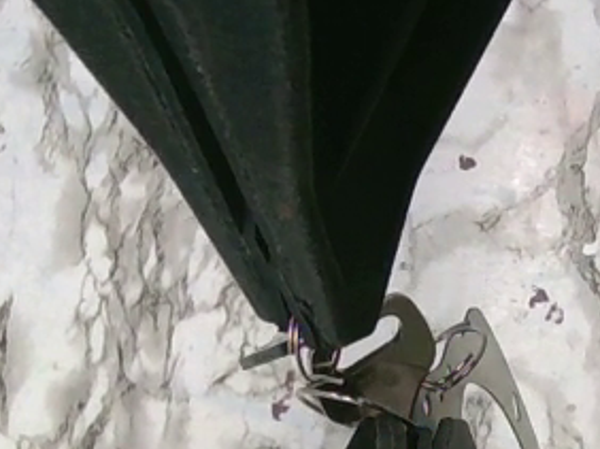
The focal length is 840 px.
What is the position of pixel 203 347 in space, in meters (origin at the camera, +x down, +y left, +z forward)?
(0.063, 0.048, 0.432)

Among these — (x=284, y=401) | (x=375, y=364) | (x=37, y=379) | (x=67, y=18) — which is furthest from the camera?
(x=37, y=379)

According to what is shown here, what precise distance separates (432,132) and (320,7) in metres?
0.03

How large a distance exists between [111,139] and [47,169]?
4.1cm

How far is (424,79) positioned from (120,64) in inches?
1.82

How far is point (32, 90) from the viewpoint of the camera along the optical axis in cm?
52.8

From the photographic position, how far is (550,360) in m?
0.37

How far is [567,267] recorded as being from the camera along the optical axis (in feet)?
1.24

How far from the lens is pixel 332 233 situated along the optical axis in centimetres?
12.2

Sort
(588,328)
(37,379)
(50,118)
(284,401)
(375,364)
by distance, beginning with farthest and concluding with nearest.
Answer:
(50,118), (37,379), (284,401), (588,328), (375,364)

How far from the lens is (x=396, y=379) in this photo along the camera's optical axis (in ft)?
0.50

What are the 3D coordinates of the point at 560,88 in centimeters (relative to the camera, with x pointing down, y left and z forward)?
(-6.9, -12.9, 41.2)

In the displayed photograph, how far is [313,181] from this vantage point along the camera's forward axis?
10.9 cm

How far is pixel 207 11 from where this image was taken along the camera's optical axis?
8.7cm

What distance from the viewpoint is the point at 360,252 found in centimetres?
13.1

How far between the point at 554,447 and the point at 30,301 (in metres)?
0.29

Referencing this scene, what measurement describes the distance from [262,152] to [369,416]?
6.3 centimetres

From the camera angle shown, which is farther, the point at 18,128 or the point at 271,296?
the point at 18,128

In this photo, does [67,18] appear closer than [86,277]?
Yes

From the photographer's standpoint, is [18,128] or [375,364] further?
[18,128]

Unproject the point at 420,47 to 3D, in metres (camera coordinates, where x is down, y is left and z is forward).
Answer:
(-0.026, -0.018, 0.126)

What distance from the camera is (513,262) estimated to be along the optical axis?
389 mm

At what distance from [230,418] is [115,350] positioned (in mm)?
76
